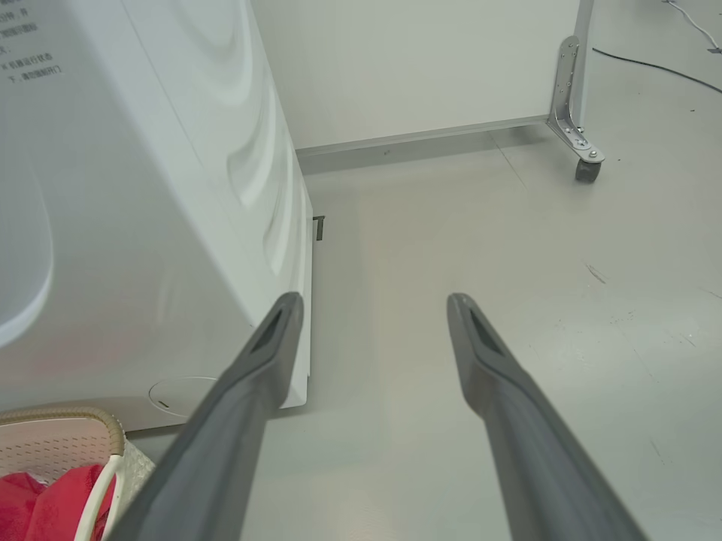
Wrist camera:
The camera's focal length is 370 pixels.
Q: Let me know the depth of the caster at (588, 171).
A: Looks like 709 millimeters.
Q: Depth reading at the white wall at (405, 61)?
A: Roughly 699 millimeters.
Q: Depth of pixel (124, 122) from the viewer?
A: Its depth is about 189 millimeters.
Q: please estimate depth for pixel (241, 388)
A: About 70 millimeters.
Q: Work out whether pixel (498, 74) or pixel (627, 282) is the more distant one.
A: I'd go with pixel (498, 74).
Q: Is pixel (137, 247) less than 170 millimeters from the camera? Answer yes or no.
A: No.
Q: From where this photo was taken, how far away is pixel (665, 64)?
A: About 1074 millimeters.
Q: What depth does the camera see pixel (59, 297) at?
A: Its depth is about 273 millimeters.
